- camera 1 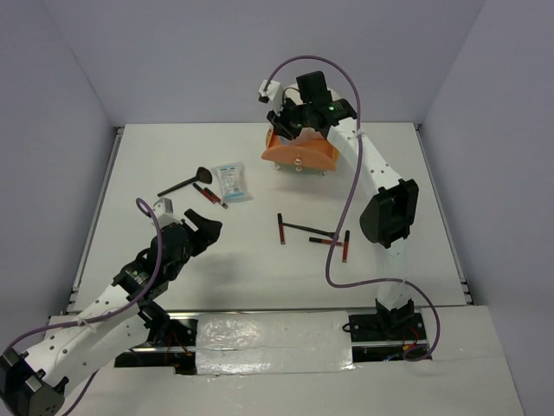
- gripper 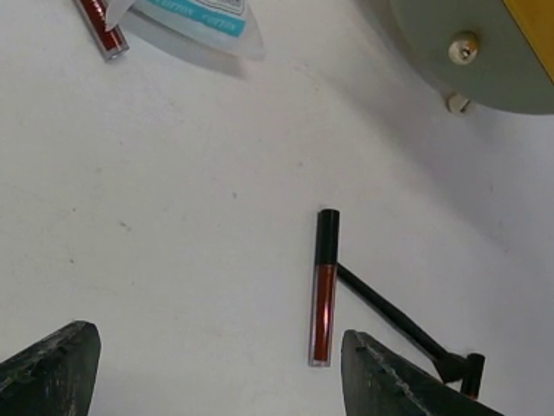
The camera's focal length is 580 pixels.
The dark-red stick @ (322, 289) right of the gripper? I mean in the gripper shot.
Yes
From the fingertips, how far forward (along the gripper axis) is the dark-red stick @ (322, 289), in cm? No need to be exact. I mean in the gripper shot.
15 cm
